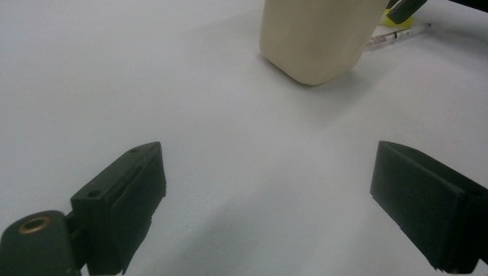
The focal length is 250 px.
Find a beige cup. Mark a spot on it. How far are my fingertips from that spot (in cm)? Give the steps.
Where the fingertips would meet: pixel (265, 154), depth ≈ 11.4 cm
Beige cup: pixel (317, 37), depth ≈ 18.8 cm
Ahead = object depth - fingertip depth = 18.8 - 11.4 = 7.4 cm
Right of the fingertips ≈ 4.5 cm
Down from the fingertips ≈ -8.4 cm
Distance = √(ahead² + right² + down²) = √(7.4² + 4.5² + (-8.4)²) = 12.1 cm
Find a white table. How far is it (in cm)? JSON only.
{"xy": [115, 74], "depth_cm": 21.4}
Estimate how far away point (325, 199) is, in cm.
15.9
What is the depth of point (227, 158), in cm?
17.1
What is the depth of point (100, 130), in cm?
17.3
